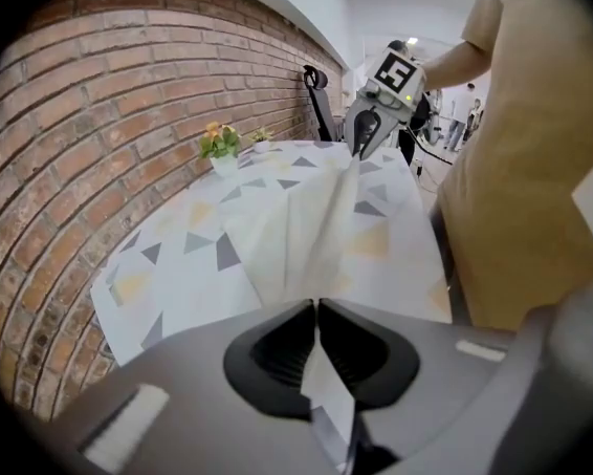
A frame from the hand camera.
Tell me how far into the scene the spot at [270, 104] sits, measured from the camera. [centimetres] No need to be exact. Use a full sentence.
From the lens, the spot at [270, 104] is about 63 centimetres away.
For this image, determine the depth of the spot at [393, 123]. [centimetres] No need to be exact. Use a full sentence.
The spot at [393, 123] is at a depth of 20 centimetres.
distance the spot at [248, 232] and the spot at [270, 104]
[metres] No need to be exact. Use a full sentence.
A string stretched from the spot at [248, 232] to the spot at [270, 104] would measure 0.76 metres.
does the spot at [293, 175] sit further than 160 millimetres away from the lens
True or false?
true
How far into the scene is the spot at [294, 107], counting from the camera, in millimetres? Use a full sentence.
Along the camera's viewing axis, the spot at [294, 107] is 834 millimetres out.
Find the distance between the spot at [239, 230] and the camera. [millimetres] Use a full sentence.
The spot at [239, 230] appears at a camera distance of 259 millimetres.
